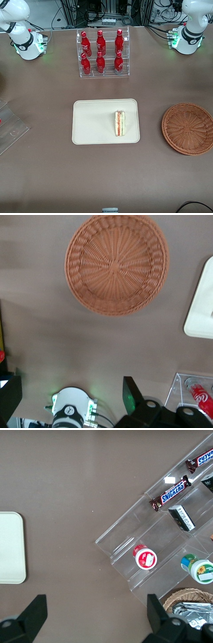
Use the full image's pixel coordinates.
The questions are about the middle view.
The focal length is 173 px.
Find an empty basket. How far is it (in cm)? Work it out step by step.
Location: (117, 263)
Edge pixels: (64, 265), (168, 265)
Size in pixels = 168 - 64 = 104 px
True size ~ 29.2 cm
Depth = focal length * true size / size in pixels = 173 * 29.2 / 104 = 48.6 cm
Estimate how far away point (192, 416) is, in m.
0.092
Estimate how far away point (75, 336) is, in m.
0.655
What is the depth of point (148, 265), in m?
0.516
